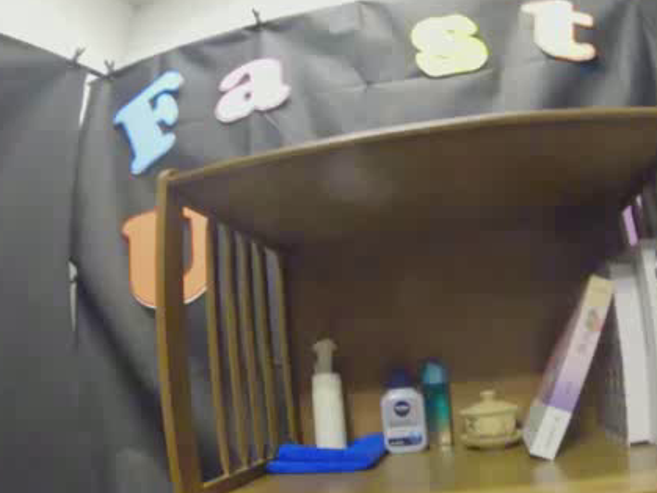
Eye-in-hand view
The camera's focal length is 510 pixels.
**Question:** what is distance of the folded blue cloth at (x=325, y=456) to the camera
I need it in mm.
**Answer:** 566

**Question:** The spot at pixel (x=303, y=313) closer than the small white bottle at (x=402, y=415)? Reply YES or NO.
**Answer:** NO

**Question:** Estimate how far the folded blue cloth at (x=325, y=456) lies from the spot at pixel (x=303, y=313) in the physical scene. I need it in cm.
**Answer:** 28.7

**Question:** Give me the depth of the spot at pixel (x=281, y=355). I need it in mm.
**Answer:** 750

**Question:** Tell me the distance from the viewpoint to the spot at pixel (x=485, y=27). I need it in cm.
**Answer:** 146.9

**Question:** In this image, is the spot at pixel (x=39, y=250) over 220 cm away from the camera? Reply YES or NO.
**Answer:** NO

